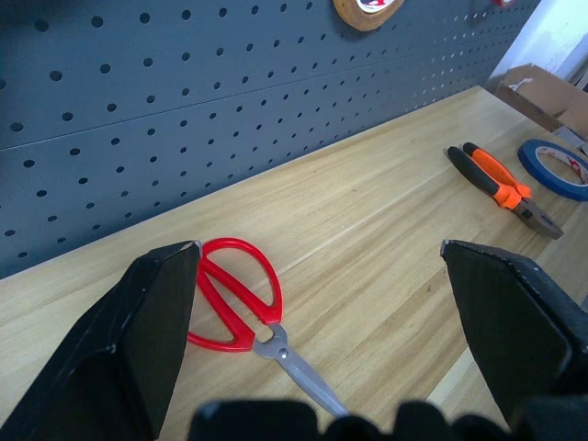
distant one of the scissors @ <242, 293>, the spot at <226, 191>	spot at <226, 191>
depth of the spot at <315, 109> (cm)	35.4
the spot at <486, 16> camera range (cm)	44.8
the spot at <316, 362> distance from lens (cm)	25.8
further back: the spot at <239, 220> or the spot at <538, 335>	spot at <239, 220>
